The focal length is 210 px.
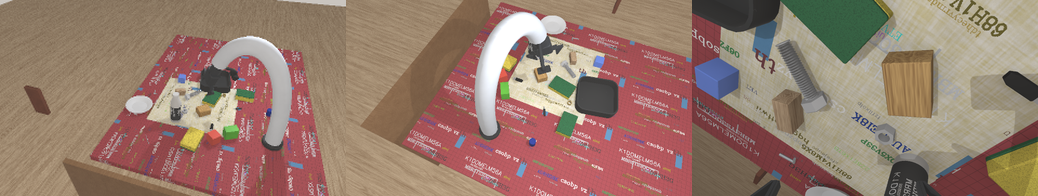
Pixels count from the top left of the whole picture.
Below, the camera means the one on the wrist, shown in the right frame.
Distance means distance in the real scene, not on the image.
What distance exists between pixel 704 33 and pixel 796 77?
0.17 meters

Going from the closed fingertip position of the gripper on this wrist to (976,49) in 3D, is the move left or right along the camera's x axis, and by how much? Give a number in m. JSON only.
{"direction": "right", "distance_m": 0.118}

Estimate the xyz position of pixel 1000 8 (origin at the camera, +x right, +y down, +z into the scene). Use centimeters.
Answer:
(11.6, -7.7, 18.0)

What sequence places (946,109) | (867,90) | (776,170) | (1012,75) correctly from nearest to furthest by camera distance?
(1012,75)
(946,109)
(867,90)
(776,170)

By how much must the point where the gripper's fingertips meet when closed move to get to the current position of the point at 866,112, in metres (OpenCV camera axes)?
(0.013, -0.031, 0.165)

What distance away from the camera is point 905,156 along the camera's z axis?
0.30 m

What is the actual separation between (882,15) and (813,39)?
0.340 ft

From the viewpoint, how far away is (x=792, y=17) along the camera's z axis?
0.25 m

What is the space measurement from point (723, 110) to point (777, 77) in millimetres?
183

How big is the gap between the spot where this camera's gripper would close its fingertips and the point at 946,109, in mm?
167

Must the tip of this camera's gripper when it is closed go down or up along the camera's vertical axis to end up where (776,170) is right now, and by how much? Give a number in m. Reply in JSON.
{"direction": "down", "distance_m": 0.111}

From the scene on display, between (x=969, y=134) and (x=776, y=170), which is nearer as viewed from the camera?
(x=969, y=134)

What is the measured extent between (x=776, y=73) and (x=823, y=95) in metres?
0.08

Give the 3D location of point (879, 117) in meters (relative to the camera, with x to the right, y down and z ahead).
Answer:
(0.019, 0.026, 0.288)

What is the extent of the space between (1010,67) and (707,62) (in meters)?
0.40

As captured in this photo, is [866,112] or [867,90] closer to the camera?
[867,90]

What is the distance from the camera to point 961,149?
272 mm

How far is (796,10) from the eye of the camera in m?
0.22

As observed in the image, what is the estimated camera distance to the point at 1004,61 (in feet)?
0.66

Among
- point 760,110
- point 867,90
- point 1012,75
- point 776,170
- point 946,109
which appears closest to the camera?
point 1012,75

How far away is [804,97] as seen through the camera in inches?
11.15

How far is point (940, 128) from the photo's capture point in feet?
0.87

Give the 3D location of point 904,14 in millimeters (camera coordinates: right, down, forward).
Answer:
(39, -83, 208)

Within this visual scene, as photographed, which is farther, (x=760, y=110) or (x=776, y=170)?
(x=776, y=170)

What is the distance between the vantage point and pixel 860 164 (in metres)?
0.36

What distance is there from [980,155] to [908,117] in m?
0.10

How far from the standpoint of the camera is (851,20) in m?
0.20
